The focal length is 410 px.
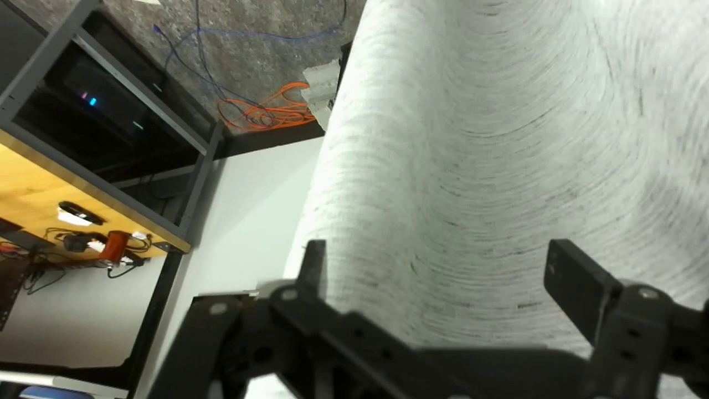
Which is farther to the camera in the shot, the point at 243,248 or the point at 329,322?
the point at 243,248

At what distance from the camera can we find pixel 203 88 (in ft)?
6.872

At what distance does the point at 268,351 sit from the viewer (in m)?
0.115

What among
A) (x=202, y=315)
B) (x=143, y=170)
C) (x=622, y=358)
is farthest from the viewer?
(x=143, y=170)

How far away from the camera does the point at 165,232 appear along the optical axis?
1803mm

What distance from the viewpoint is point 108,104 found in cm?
175.3

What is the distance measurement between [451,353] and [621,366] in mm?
33

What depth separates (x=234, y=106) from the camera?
85.21 inches

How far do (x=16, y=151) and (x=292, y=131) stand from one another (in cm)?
117.4

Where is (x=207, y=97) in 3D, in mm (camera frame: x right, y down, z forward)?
(-779, -544, 2136)

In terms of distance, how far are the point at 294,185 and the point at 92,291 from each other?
3.851 feet

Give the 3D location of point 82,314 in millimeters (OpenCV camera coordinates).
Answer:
(-1346, 559, 1998)

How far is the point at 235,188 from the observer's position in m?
2.120

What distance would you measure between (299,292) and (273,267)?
167.7 centimetres

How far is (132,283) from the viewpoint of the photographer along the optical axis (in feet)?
6.469

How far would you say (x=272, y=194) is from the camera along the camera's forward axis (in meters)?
1.989

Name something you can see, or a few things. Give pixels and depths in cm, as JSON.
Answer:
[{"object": "wooden desk", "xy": [33, 183], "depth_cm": 150.7}]

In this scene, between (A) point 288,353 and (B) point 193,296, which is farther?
(B) point 193,296
